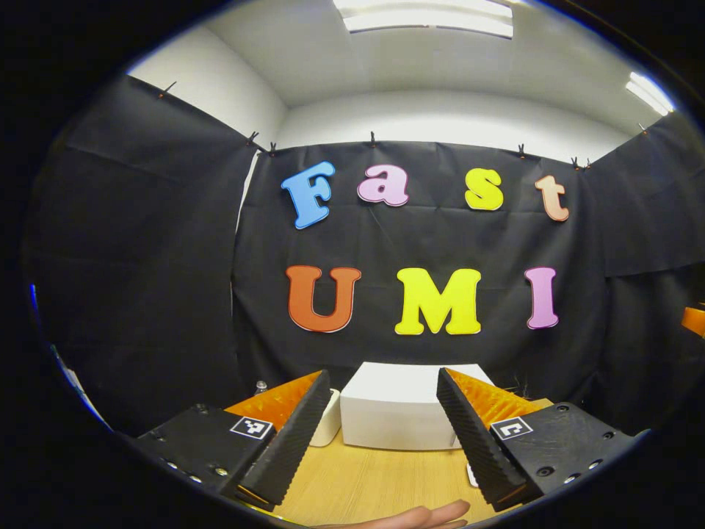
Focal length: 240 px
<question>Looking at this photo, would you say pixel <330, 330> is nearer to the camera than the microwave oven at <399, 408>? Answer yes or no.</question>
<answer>no</answer>
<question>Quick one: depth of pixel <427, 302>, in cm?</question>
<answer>83.7 cm</answer>
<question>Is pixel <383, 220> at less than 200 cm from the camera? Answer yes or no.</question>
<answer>yes</answer>
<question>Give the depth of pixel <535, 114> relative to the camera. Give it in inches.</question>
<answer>34.7 in</answer>
